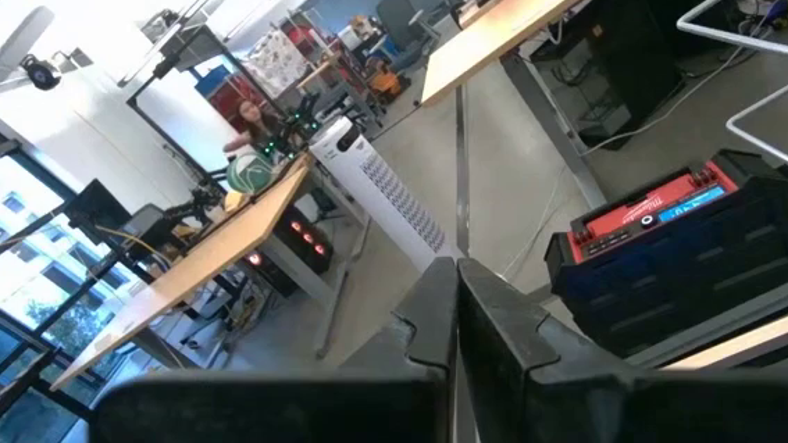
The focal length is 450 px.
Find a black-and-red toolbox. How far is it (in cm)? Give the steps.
Position in the image: (696, 243)
Edge pixels: (648, 183), (710, 317)
Size in the image = √((710 - 648)² + (317 - 183)²) = 148 px
Physical size ≈ 34.1 cm
Depth = focal length · physical size / size in the image = 450 · 34.1 / 148 = 103.7 cm
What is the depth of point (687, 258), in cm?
100.4
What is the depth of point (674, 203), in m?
1.019
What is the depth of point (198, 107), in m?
3.763
